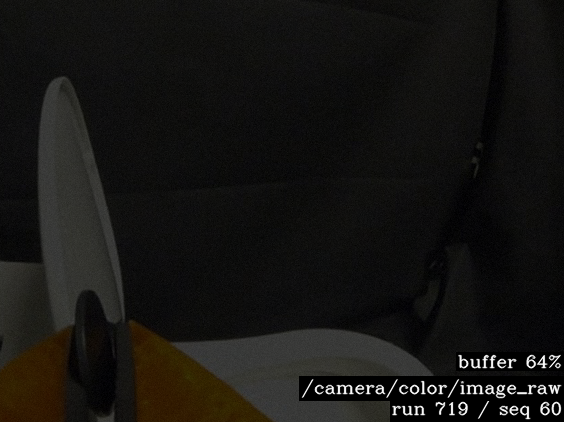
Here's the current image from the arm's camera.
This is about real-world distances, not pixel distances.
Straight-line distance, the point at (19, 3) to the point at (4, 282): 45 centimetres.
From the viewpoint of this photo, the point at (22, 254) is 64 centimetres away.
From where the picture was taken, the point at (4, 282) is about 40 centimetres away.
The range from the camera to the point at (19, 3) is 48 centimetres.
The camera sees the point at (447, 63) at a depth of 97 centimetres.
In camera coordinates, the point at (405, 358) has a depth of 66 centimetres.
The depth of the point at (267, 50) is 72 centimetres.
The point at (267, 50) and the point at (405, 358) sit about 62 centimetres from each other.
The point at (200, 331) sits 91 centimetres from the camera.
